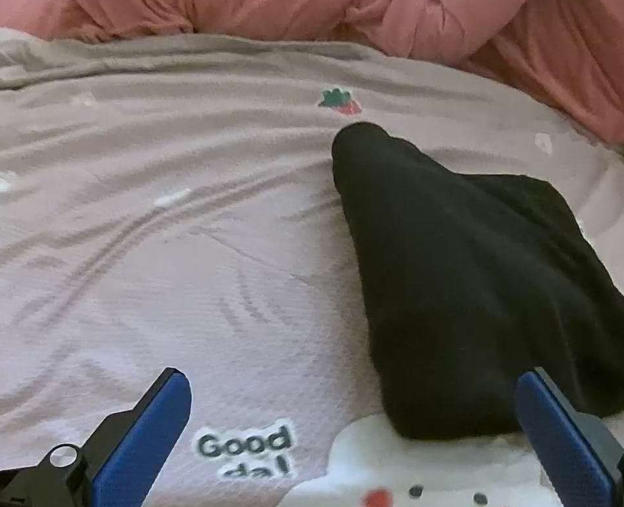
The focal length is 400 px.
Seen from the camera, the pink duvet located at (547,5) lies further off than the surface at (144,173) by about 5.7 inches.
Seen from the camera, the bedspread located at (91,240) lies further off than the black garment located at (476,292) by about 3.0 inches.
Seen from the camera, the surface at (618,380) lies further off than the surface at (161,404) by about 3.5 inches.
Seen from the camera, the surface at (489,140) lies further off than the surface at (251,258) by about 7.1 inches.
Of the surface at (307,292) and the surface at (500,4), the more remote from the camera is the surface at (500,4).
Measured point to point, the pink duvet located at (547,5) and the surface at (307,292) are 23.6 inches apart.
